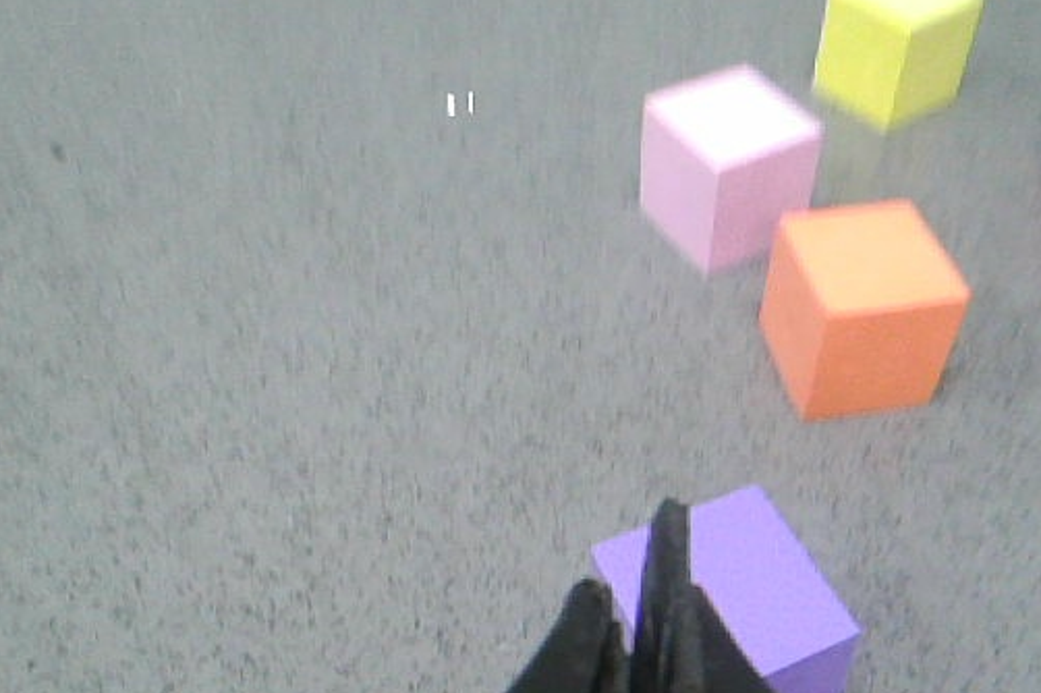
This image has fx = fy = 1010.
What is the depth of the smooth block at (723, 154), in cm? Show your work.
Actual span ≈ 8.6 cm
Edges: (659, 229), (779, 91)
Span in the image = √((779 − 659)² + (229 − 91)²) = 183 px
Depth = focal length × actual span / span in the image = 1010 × 8.6 / 183 = 47.5 cm
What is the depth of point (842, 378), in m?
0.41
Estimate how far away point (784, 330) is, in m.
0.44
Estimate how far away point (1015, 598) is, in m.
0.37
